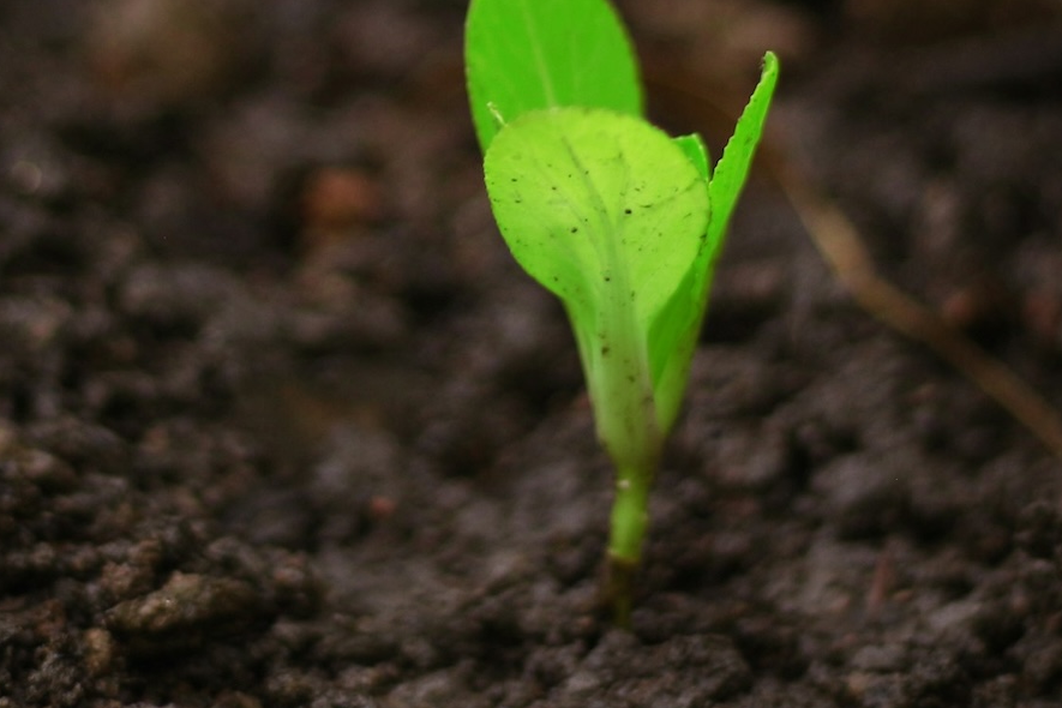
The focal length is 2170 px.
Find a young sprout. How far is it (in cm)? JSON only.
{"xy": [600, 208], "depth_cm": 11.7}
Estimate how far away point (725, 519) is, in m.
0.141
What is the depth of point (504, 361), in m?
0.154
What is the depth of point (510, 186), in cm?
11.7
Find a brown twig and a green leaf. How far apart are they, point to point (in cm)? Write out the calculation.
Brown twig: at (901, 303), depth ~ 15.4 cm
Green leaf: at (700, 276), depth ~ 12.2 cm
Difference in the image plane ~ 1.9 cm
Depth difference = 15.4 - 12.2 = 3.2 cm
Straight-line distance = sqrt(difference in the image plane**2 + depth difference**2) = sqrt(1.9**2 + 3.2**2) = 3.7 cm
